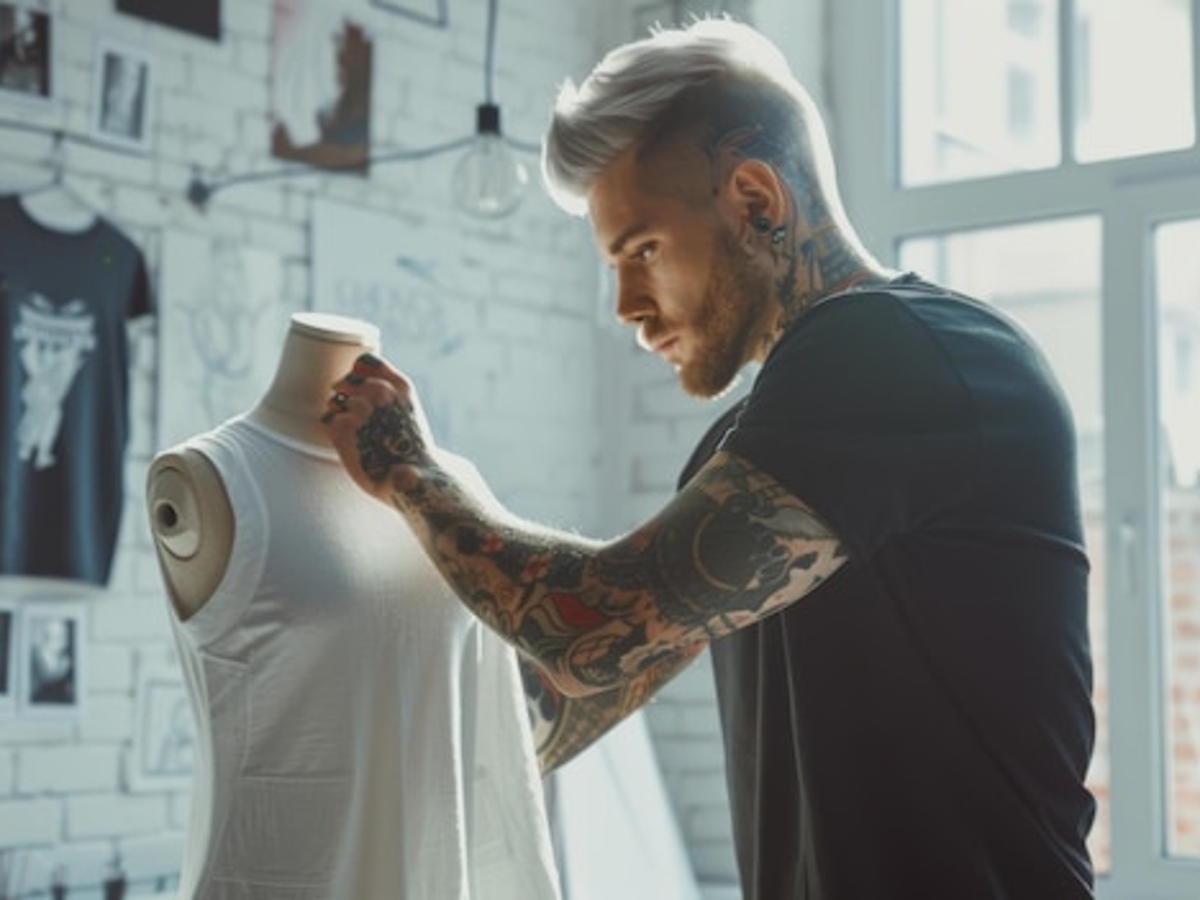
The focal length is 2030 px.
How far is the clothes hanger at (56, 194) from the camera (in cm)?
353.5
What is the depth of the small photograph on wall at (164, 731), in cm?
368.9
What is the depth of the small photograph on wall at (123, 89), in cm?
367.8
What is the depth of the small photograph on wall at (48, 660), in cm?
348.6
